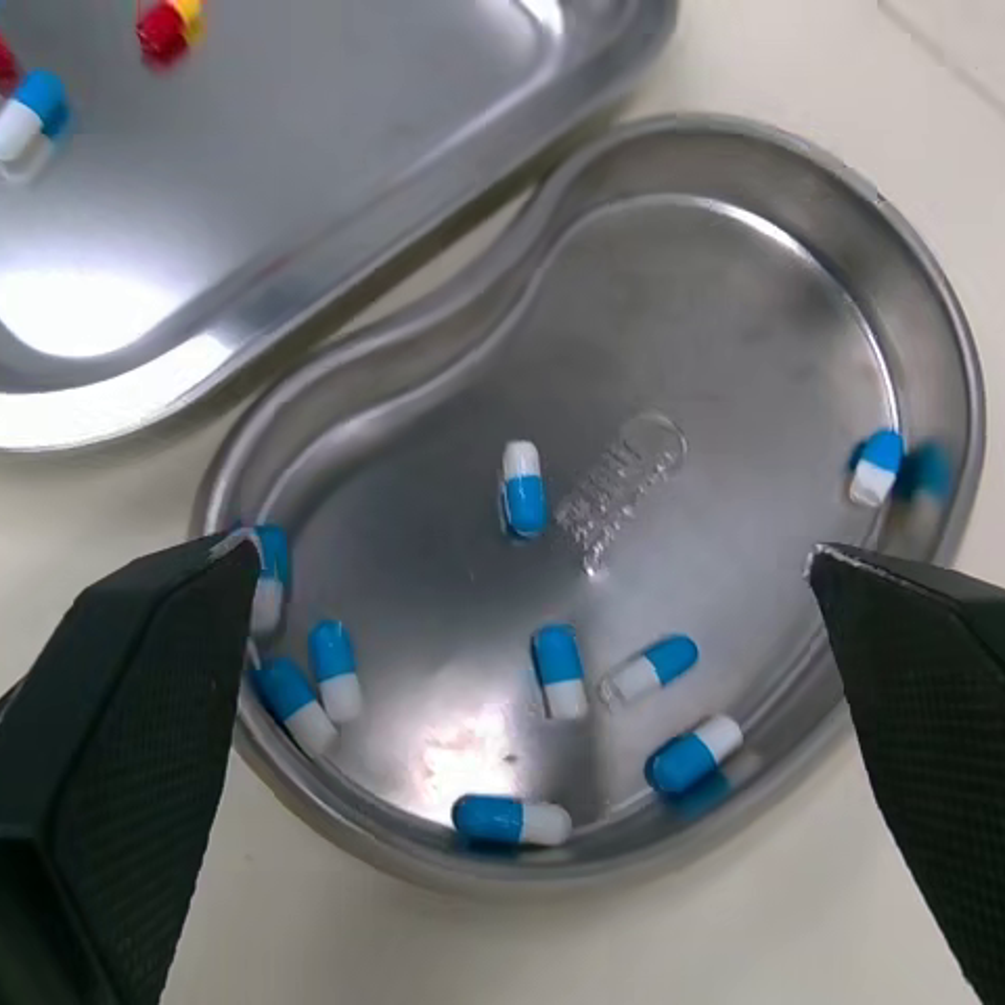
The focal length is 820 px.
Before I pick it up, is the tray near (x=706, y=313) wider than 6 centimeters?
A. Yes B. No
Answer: A
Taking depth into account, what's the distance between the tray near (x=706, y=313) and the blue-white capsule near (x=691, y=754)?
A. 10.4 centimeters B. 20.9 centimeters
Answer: A
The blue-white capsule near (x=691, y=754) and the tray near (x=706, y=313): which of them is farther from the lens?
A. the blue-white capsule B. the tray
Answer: B
